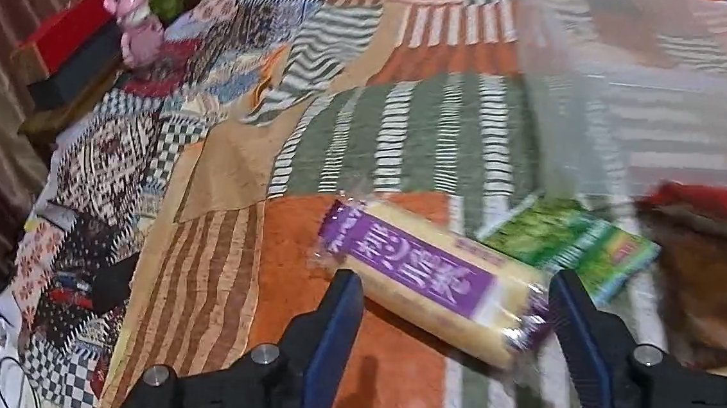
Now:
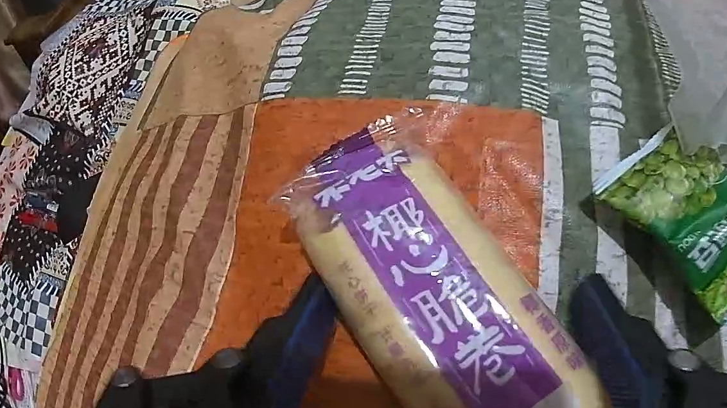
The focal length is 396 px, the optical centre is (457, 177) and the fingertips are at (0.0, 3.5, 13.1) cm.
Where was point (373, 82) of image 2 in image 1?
[340, 182]
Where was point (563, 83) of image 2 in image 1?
[467, 169]
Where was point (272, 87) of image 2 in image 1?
[274, 189]
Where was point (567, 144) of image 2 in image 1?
[468, 210]
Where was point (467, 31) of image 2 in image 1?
[400, 140]
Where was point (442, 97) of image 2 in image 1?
[383, 189]
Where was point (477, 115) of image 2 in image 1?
[405, 198]
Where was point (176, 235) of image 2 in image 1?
[216, 293]
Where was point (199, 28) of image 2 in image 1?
[211, 140]
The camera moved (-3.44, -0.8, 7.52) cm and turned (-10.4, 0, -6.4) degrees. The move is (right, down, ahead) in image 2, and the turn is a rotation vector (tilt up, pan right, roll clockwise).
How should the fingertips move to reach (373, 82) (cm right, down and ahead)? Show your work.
Match in image 1: (340, 182)
Lens distortion: too large to triangulate
Depth ≈ 14.7 cm
Right of the camera ≈ -3.3 cm
Down from the camera ≈ -3.7 cm
Offset = (right, down, depth) - fingertips = (-3.3, -3.7, 14.7) - (0.0, 3.5, 13.1) = (-3.3, -7.2, 1.6) cm
If I closed now, would that point be between the fingertips? no
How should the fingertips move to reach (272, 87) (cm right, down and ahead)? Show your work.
Match in image 1: (274, 189)
Lens distortion: too large to triangulate
Depth ≈ 15.2 cm
Right of the camera ≈ -7.9 cm
Down from the camera ≈ -3.8 cm
Offset = (right, down, depth) - fingertips = (-7.9, -3.8, 15.2) - (0.0, 3.5, 13.1) = (-7.9, -7.3, 2.1) cm
If I closed now, would that point be between the fingertips? no
